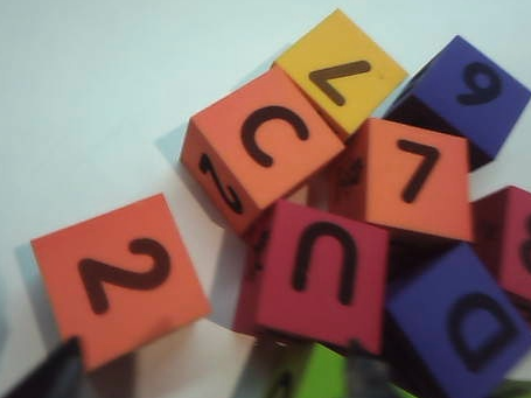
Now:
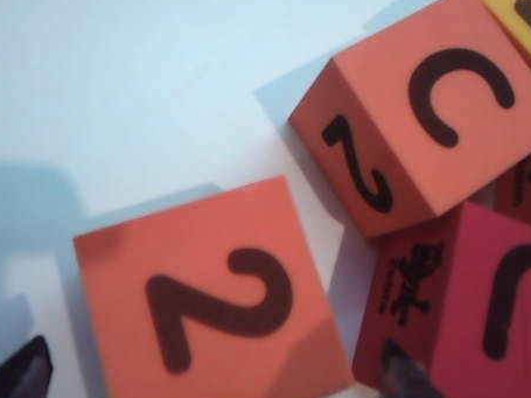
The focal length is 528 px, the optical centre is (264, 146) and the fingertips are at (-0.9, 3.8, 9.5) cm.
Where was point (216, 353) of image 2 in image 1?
[124, 301]
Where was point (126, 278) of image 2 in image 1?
[65, 262]
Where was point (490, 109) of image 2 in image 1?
[293, 142]
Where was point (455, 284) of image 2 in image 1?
[273, 249]
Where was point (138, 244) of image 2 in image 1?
[72, 241]
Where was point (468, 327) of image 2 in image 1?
[282, 274]
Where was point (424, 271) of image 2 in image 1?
[262, 247]
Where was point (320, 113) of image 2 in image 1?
[194, 153]
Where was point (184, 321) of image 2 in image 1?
[103, 284]
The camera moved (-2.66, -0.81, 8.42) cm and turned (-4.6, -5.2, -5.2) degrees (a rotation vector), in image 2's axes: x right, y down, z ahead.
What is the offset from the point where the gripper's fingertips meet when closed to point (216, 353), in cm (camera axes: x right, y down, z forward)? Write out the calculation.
Match in image 1: (124, 301)
Lens distortion: small
Corrected for the turn = (124, 301) rotated by (4.6, 5.2, 5.2) degrees = (165, 243)
Disparity in y = 243 − 353 = -110 px
Pixels from centre = 243 − 146 = 97 px
Depth = (focal length × move down − pixels from centre × move ahead) / disparity = (528 × (-0.81) − 97 × 8.42) / (-110) = (-427.68 − 816.74) / (-110) = -1244.42 / (-110) = 11.3 cm
Right of the camera = (x − centre x) × depth / focal length = (216 − 264) × 11.3 / 528 = -1.0 cm
Down from the camera = (y − centre y) × depth / focal length = (353 − 146) × 11.3 / 528 = 4.4 cm
Offset = (right, down, depth) − fingertips = (-1.0, 4.4, 11.3) − (-0.9, 3.8, 9.5) = (-0.1, 0.6, 1.8) cm
Between the fingers? maybe
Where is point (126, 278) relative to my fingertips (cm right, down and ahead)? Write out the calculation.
Match in image 1: (65, 262)
Lens distortion: small
Corrected for the turn = (65, 262) rotated by (4.6, 5.2, 5.2) degrees = (113, 200)
Disparity in y = 200 − 278 = -78 px
Pixels from centre = 200 − 146 = 54 px
Depth = (focal length × move down − pixels from centre × move ahead) / disparity = (528 × (-0.81) − 54 × 8.42) / (-78) = (-427.68 − 454.68) / (-78) = -882.36 / (-78) = 11.3 cm
Right of the camera = (x − centre x) × depth / focal length = (126 − 264) × 11.3 / 528 = -3.0 cm
Down from the camera = (y − centre y) × depth / focal length = (278 − 146) × 11.3 / 528 = 2.8 cm
Offset = (right, down, depth) − fingertips = (-3.0, 2.8, 11.3) − (-0.9, 3.8, 9.5) = (-2.1, -1.0, 1.8) cm
Between the fingers? no
